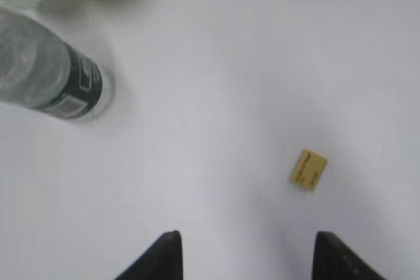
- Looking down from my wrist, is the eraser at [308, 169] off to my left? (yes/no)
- No.
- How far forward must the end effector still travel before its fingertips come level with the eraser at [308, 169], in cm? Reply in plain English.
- Roughly 18.5 centimeters.
